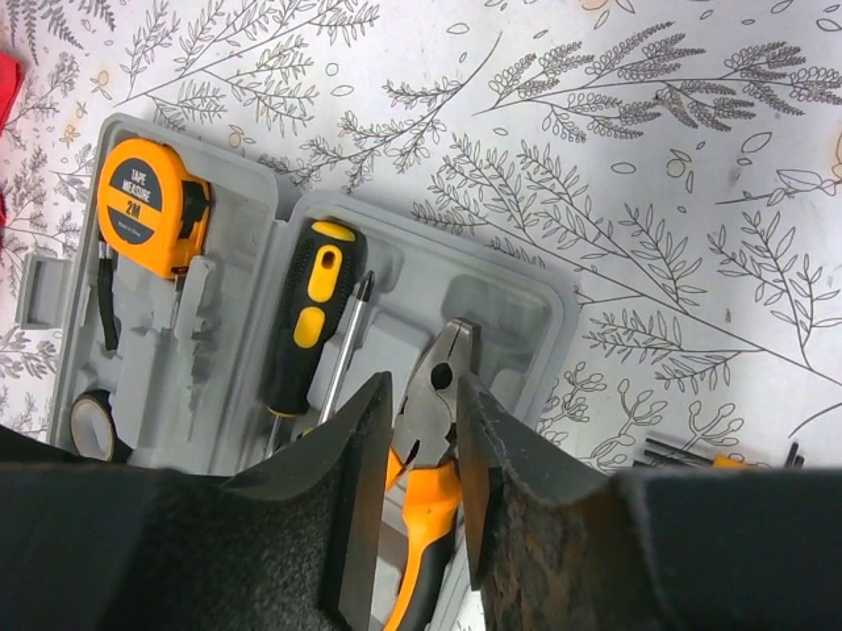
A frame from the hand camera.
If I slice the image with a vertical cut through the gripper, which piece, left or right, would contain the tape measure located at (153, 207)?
Left.
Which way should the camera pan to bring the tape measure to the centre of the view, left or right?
Left.
